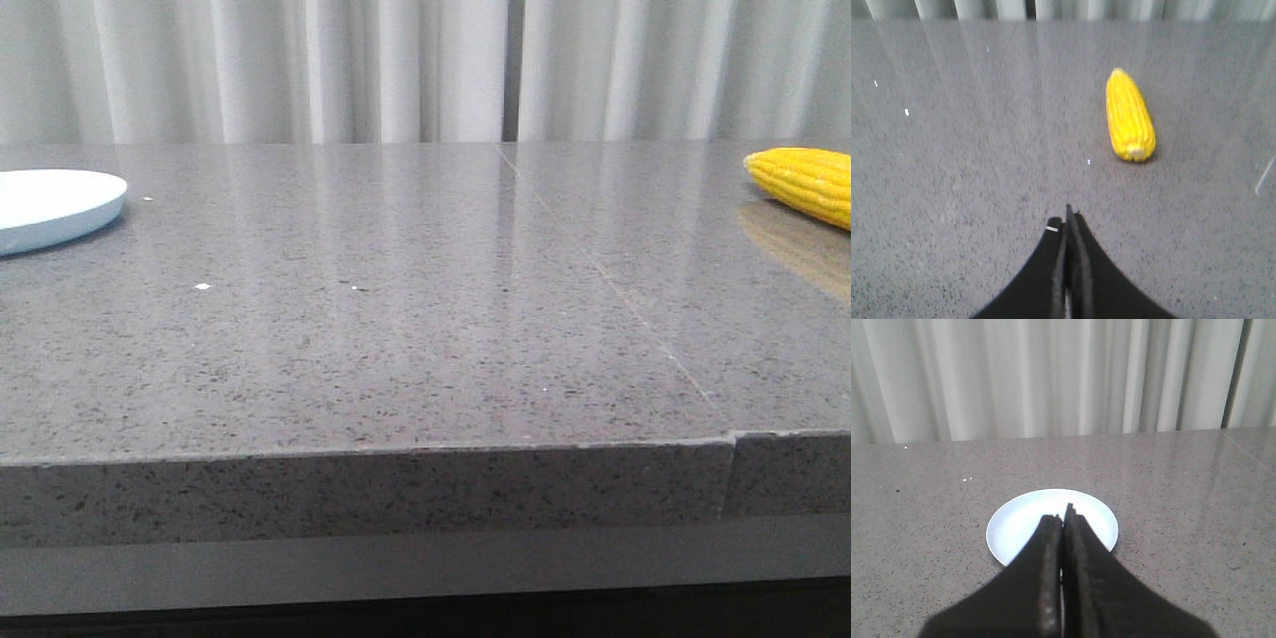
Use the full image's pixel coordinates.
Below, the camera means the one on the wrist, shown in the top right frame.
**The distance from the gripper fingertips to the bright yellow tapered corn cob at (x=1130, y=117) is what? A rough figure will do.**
about 29 centimetres

